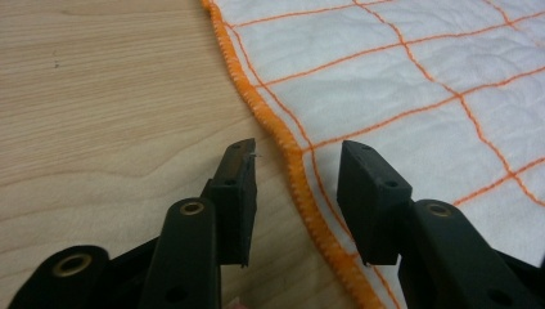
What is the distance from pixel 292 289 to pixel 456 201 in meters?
0.079

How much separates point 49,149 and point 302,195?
4.02 inches

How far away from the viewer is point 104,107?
12.2 cm

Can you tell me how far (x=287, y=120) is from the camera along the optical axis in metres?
0.129

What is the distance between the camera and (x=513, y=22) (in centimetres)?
19.1

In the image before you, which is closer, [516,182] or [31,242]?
[31,242]

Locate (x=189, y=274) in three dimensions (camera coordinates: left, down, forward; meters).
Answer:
(0.015, 0.022, 0.051)

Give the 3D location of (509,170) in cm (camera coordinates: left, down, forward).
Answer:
(-11.0, 0.7, 12.9)

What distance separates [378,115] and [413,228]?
82 mm

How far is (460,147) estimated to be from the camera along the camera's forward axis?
132 millimetres

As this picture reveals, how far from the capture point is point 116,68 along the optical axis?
0.438ft

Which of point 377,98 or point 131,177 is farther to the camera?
point 377,98

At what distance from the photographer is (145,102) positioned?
0.126 meters

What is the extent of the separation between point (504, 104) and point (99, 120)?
0.663ft

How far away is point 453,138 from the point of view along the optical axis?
5.29 inches

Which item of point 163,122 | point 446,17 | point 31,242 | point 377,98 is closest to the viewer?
point 31,242

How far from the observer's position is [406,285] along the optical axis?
0.223ft

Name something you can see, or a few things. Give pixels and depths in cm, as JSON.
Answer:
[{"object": "orange hem", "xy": [302, 187], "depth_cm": 11.3}]
